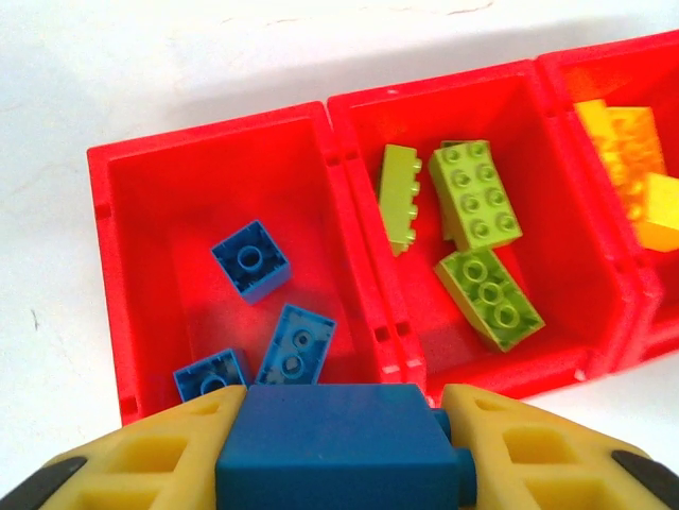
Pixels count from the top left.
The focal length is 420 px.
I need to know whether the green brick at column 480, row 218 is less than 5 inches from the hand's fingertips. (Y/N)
N
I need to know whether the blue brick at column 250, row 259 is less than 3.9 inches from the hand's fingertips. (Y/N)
N
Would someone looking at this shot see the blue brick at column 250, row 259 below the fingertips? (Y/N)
N
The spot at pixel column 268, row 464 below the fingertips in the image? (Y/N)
Y
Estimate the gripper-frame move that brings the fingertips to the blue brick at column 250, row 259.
left: 2.1 inches / down: 1.3 inches / forward: 5.7 inches
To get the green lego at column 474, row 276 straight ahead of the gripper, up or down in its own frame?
down
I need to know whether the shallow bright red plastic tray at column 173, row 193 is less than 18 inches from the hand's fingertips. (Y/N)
Y
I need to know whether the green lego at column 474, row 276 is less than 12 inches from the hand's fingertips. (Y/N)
Y
